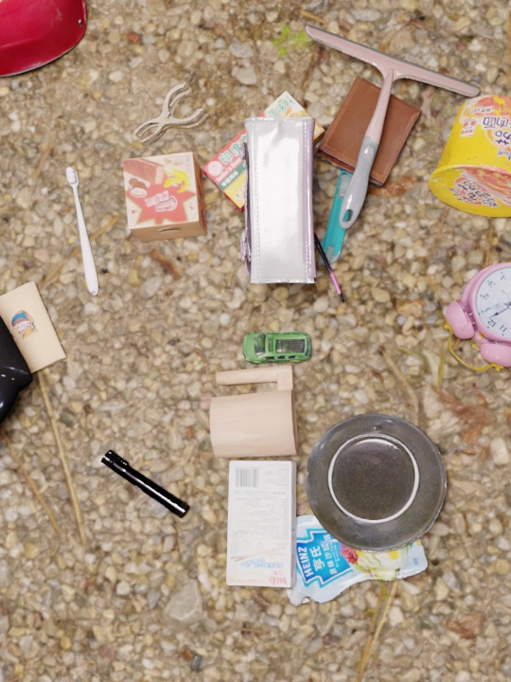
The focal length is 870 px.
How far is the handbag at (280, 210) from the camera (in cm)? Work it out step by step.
Endpoints: (279, 118), (280, 284)
True span ≈ 20.6 cm
Apparent span = sqrt((280 - 279)^2 + (284 - 118)^2) = 166 px
Distance = focal length * true span / apparent span = 870 * 20.6 / 166 = 108.0 cm
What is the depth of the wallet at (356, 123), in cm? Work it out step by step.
Endpoints: (392, 95), (350, 172)
True span ≈ 11.6 cm
Apparent span = sqrt((392 - 350)^2 + (172 - 95)^2) = 88 px
Distance = focal length * true span / apparent span = 870 * 11.6 / 88 = 114.7 cm
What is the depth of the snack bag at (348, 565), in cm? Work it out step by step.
Endpoints: (295, 560), (427, 560)
True span ≈ 16.8 cm
Apparent span = 427 - 295 = 132 px
Distance = focal length * true span / apparent span = 870 * 16.8 / 132 = 110.7 cm
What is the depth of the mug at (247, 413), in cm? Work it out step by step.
Endpoints: (251, 368), (251, 457)
True span ≈ 11.5 cm
Apparent span = 457 - 368 = 89 px
Distance = focal length * true span / apparent span = 870 * 11.5 / 89 = 112.4 cm
